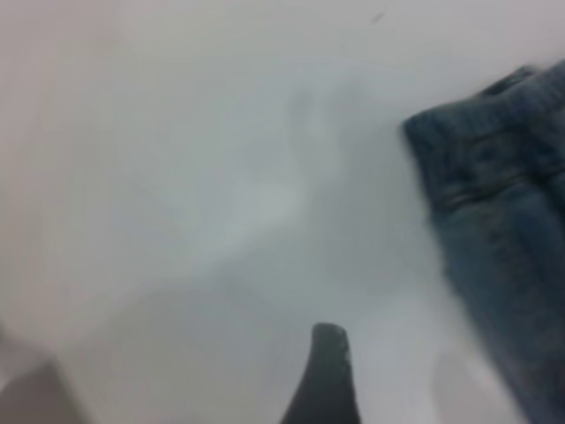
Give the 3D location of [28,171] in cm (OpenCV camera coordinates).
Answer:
(-19.0, -3.5, 41.3)

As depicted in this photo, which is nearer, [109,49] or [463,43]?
[463,43]

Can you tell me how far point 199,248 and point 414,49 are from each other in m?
0.170

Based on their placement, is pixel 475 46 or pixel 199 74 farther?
pixel 199 74

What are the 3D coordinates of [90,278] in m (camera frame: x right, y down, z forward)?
(-0.124, 0.040, 0.356)

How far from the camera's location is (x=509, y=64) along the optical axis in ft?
0.918

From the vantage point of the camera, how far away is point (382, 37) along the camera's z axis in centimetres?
31.8

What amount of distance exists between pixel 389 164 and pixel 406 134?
0.061 ft

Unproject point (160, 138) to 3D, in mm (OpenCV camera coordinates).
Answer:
(-80, -54, 366)

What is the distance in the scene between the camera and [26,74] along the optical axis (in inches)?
17.83

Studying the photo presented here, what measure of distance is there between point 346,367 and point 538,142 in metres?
0.200

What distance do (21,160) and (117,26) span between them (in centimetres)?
12.8

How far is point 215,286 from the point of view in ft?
1.025

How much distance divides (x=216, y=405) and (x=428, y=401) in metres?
0.112

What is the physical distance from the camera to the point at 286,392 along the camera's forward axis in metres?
0.275

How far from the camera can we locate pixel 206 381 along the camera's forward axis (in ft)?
0.972

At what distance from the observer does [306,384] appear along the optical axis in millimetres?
96

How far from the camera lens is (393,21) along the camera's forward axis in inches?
12.52

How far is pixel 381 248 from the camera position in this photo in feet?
0.898

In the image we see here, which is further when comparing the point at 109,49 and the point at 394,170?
the point at 109,49

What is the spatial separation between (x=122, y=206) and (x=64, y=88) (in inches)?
5.09
